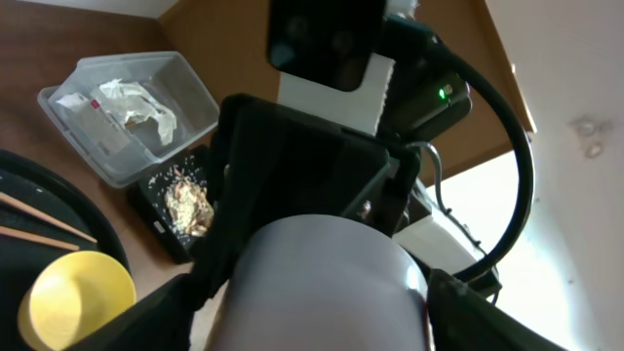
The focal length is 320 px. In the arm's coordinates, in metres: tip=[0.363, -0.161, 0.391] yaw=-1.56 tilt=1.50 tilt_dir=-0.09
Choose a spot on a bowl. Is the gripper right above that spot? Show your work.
Bowl: at (81, 293)
Going straight down, the gripper lands at: (309, 288)
Offset right in the picture ≈ 0.060 m (measured in the arm's xy plane; from this camera angle, the point appears left of the landing spot)
Offset up in the picture ≈ 0.195 m
Picture right, in the arm's axes = (cos(yaw), sin(yaw)) = (cos(-1.56), sin(-1.56)) = (0.011, -1.000)
Picture up, in the arm's axes = (-sin(yaw), cos(yaw)) = (1.000, 0.011)
Move = offset right × picture right + offset up × picture up = 0.060 × (0.011, -1.000) + 0.195 × (1.000, 0.011) = (0.196, -0.058) m
Goal = tip + move = (0.363, -0.161) + (0.196, -0.058) = (0.559, -0.219) m
Length of the move = √(0.196² + (-0.058)²) = 0.204 m
Lined up (within 0.02 m)? 0.204 ≥ 0.02, so no
